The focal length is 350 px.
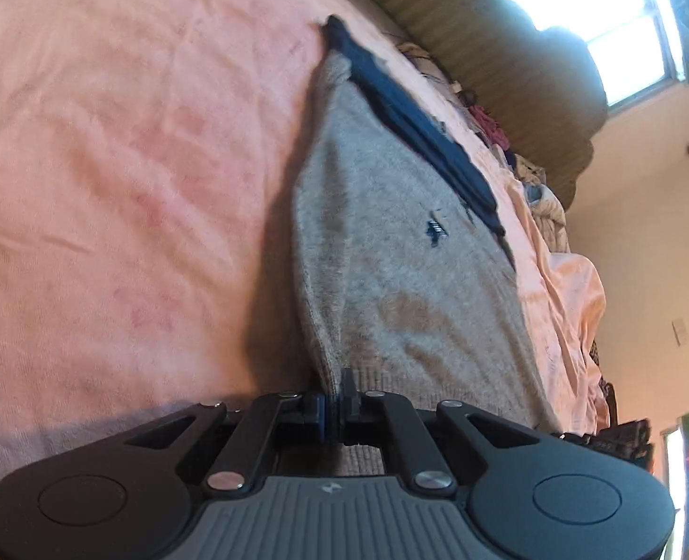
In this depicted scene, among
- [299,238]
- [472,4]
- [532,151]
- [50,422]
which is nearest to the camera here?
[50,422]

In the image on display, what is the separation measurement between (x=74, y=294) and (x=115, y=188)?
4.7cm

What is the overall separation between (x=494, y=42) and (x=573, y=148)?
91.5 cm

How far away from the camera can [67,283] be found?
3.50 inches

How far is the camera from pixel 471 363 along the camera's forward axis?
26.6 cm

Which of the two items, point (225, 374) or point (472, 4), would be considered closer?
point (225, 374)

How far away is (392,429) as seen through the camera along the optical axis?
0.08 m

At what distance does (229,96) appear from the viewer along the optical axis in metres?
0.19

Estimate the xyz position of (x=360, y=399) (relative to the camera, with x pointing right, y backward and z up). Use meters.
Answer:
(0.005, -0.109, -0.038)

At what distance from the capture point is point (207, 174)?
0.499ft

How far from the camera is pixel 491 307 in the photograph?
362 millimetres

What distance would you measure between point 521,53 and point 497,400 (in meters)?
1.70

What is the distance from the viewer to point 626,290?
1777mm

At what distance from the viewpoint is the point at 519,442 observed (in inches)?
2.86

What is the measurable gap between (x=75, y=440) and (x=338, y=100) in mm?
309

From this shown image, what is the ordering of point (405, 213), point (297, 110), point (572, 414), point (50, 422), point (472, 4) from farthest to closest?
1. point (472, 4)
2. point (572, 414)
3. point (405, 213)
4. point (297, 110)
5. point (50, 422)

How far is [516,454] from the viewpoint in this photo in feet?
0.21

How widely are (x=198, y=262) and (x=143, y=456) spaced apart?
88 millimetres

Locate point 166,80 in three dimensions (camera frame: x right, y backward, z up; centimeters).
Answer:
(-9.4, -15.1, 10.9)

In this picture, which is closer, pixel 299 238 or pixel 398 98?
pixel 299 238

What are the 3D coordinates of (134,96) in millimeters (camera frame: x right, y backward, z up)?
(-101, -133, 91)

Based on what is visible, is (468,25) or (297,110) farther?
(468,25)

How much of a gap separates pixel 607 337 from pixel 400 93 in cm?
216.8
